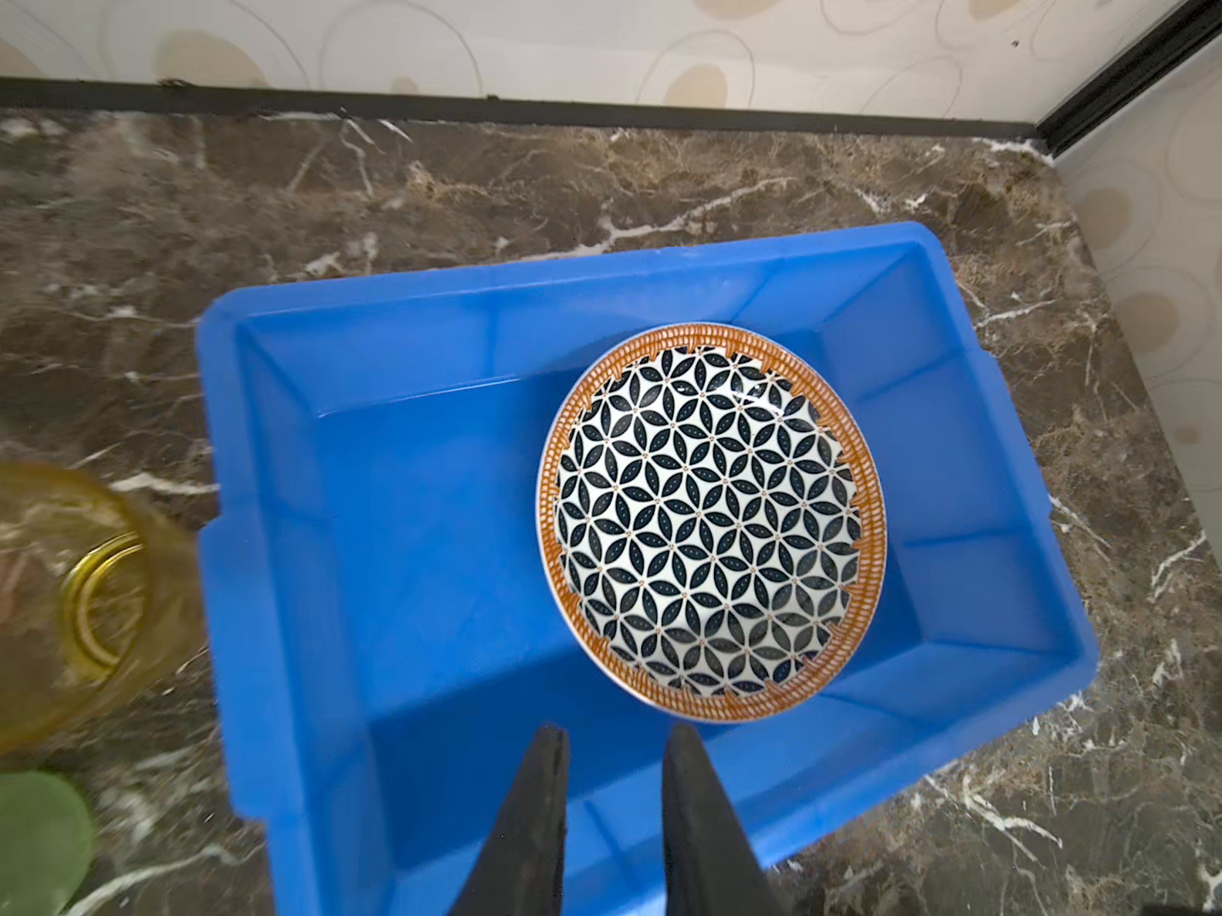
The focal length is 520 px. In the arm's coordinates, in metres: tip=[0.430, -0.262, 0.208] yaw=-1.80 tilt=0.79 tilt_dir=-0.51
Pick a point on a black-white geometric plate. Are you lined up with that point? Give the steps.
Black-white geometric plate: at (708, 493)
Spot straight below the gripper: (508, 675)
Error right in the picture: about 0.112 m
Error up in the picture: about 0.094 m
Picture right, in the arm's axes = (cos(yaw), sin(yaw)) = (cos(-1.80), sin(-1.80)) = (-0.227, -0.974)
Picture up, in the arm's axes = (-sin(yaw), cos(yaw)) = (0.974, -0.227)
Move = error right * picture right + error up * picture up = 0.112 * (-0.227, -0.974) + 0.094 * (0.974, -0.227) = (0.066, -0.130) m
Goal = tip + move = (0.430, -0.262) + (0.066, -0.130) = (0.496, -0.392) m
Length of the move = sqrt(0.066^2 + (-0.130)^2) = 0.146 m
Lined up (within 0.02 m)? 0.146 >= 0.02, so no
